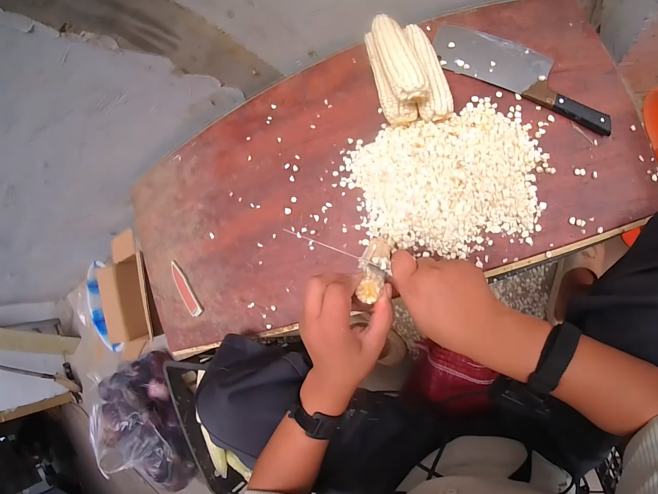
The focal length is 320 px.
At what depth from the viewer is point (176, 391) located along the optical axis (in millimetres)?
707

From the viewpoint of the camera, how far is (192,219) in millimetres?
569

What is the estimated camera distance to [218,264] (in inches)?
21.65

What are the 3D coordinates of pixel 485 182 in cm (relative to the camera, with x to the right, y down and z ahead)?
(19.5, -8.4, 36.3)

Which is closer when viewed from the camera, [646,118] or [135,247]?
[646,118]

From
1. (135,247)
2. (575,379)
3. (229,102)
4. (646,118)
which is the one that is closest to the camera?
(575,379)

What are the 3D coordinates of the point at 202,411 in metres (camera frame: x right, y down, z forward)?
(-0.174, 0.212, 0.359)

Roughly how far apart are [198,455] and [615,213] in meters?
1.074

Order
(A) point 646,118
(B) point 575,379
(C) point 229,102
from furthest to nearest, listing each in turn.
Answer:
(C) point 229,102, (A) point 646,118, (B) point 575,379

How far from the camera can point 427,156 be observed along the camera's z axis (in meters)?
0.382

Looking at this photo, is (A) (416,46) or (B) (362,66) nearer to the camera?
(A) (416,46)

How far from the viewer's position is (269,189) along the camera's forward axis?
1.645 ft

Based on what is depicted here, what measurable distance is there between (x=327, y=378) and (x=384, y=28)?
42.6 cm

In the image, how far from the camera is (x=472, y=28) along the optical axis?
36.9 cm

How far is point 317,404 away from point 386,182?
28.9 cm

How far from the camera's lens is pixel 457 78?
0.386m

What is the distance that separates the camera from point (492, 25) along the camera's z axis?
0.358 metres

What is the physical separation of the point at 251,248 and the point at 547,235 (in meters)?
0.452

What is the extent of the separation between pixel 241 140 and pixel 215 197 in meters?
0.111

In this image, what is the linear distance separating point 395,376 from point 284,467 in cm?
50.6

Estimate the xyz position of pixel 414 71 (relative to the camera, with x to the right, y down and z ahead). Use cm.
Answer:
(9.5, -20.9, 32.6)

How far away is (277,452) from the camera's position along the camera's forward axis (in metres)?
0.305
